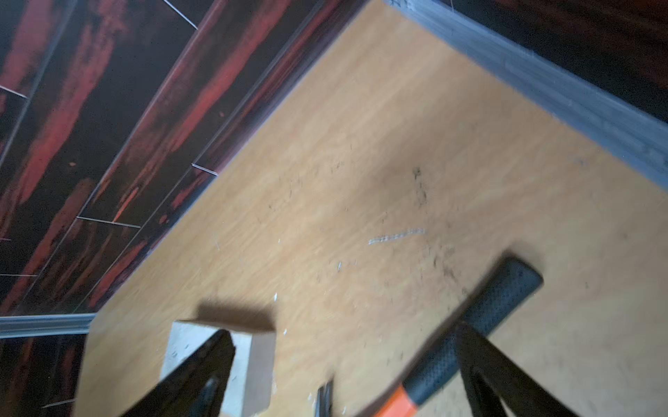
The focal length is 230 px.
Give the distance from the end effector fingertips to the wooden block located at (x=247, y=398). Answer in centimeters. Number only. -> 25
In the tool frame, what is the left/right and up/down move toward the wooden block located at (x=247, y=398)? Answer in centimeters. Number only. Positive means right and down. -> (-10, 21)
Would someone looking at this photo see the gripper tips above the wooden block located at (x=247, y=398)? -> yes
